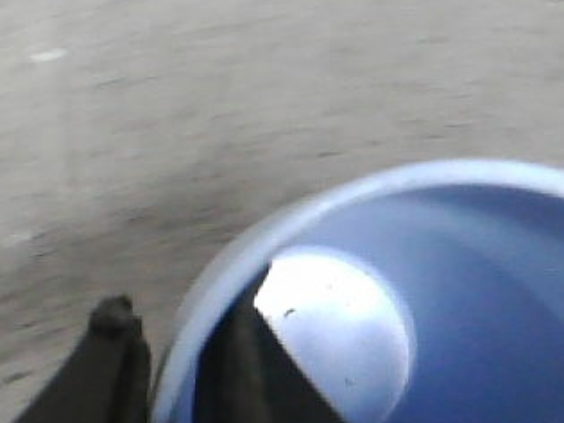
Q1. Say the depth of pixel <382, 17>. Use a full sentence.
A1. The depth of pixel <382, 17> is 294 mm.

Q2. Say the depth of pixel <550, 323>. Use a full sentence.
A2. The depth of pixel <550, 323> is 162 mm.

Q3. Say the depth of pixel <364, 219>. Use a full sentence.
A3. The depth of pixel <364, 219> is 180 mm.

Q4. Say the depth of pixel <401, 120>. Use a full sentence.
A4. The depth of pixel <401, 120> is 287 mm.

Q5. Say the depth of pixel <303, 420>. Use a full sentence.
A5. The depth of pixel <303, 420> is 91 mm.

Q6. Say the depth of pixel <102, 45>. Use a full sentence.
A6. The depth of pixel <102, 45> is 278 mm.

